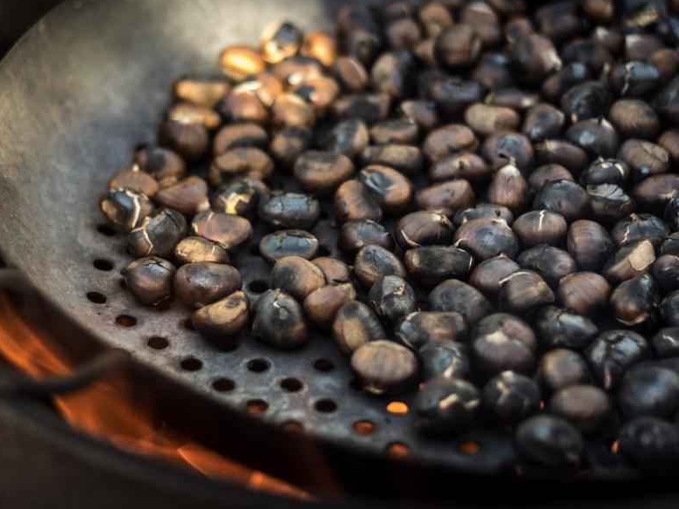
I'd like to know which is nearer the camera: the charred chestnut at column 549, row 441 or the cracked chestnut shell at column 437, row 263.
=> charred chestnut
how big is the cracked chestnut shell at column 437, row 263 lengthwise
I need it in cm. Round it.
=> 3
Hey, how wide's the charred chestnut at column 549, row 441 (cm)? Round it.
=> 3
